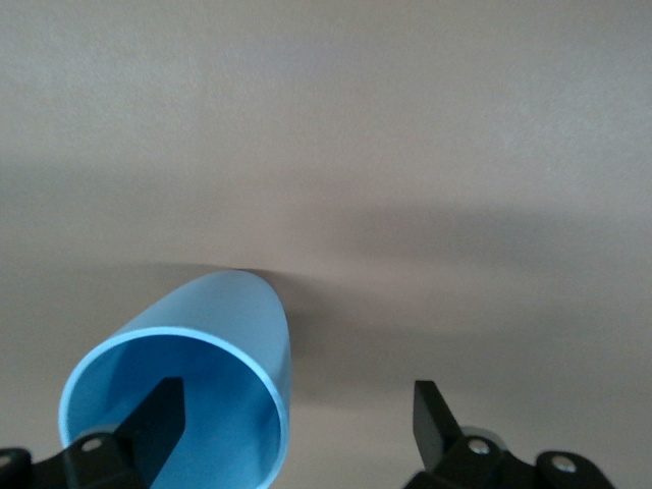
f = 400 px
> The cup at (232, 319) closer than point (254, 128)?
Options: No | Yes
Yes
> Tell me the distance from the viewpoint to point (38, 56).
Options: 199 millimeters | 105 millimeters
199 millimeters
> how far apart the cup at (232, 319) and point (38, 56)
Options: 439 millimeters | 110 millimeters | 277 millimeters | 175 millimeters
175 millimeters
